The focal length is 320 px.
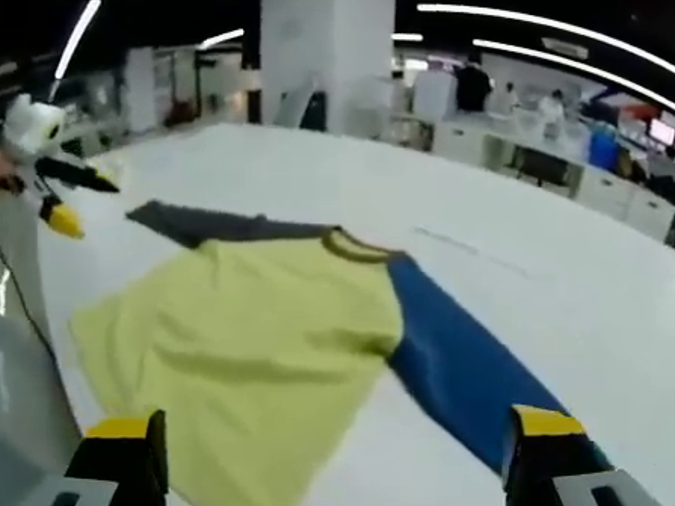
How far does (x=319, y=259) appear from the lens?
0.46m

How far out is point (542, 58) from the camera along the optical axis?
4884 millimetres

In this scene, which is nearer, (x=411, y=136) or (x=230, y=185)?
(x=230, y=185)

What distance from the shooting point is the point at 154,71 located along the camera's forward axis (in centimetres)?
481.9

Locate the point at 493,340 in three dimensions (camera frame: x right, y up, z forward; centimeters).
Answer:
(17.5, -9.6, 32.0)

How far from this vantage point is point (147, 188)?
76.0 cm

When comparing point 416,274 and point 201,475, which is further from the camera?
point 416,274

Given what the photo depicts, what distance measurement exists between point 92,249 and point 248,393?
45.4cm

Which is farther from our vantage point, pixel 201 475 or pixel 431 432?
pixel 431 432

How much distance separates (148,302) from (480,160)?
2.39 meters

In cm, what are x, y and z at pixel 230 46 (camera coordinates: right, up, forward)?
(-220.2, 436.9, 542.6)

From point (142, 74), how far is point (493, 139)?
609.1 cm

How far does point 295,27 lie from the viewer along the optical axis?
2598mm

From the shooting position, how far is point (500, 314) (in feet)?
1.19

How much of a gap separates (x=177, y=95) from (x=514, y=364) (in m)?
7.00

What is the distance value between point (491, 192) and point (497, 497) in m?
0.76

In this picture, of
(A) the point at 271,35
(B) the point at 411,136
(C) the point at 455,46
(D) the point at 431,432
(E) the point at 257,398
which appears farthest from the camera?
(C) the point at 455,46

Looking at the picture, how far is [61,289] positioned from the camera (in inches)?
14.54

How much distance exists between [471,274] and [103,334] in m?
0.50

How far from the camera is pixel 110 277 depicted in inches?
15.86

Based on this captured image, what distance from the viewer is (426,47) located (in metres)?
5.79

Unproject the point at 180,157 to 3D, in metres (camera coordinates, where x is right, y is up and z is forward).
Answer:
(-0.576, 0.360, 1.050)

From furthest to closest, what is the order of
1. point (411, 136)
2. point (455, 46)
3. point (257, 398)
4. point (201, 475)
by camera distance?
point (455, 46), point (411, 136), point (257, 398), point (201, 475)
